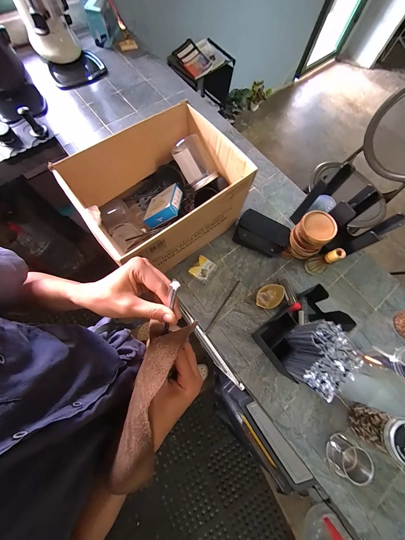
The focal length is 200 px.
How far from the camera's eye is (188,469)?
131.3cm

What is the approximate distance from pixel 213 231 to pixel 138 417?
498 mm

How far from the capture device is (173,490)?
128.7 centimetres

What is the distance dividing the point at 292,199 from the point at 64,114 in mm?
1124

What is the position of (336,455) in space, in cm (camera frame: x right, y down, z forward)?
(38.0, 52.4, 57.6)

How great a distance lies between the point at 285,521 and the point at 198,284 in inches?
66.90

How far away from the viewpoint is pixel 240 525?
4.115 ft

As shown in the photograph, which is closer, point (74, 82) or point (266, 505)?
point (74, 82)

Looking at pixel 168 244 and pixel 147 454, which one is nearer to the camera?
pixel 147 454

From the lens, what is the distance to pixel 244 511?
4.169ft

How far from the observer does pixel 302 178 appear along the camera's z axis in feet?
6.60

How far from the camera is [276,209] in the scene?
773 mm

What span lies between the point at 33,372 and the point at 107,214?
0.49m

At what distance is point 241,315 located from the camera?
64.6 cm

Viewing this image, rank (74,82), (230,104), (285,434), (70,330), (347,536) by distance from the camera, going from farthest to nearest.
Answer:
(230,104) → (347,536) → (74,82) → (285,434) → (70,330)

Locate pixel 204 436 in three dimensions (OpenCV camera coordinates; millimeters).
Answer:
(13, 1120, 1369)

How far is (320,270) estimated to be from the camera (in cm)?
66.0

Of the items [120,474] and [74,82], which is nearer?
[120,474]

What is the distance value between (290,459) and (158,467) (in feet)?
3.15

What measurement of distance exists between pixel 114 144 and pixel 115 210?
0.608 feet

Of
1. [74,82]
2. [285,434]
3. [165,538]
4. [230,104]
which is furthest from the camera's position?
[230,104]

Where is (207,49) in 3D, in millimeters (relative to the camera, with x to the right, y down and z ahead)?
(38, -1669, 1542)

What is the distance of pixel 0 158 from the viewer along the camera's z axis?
0.79 metres
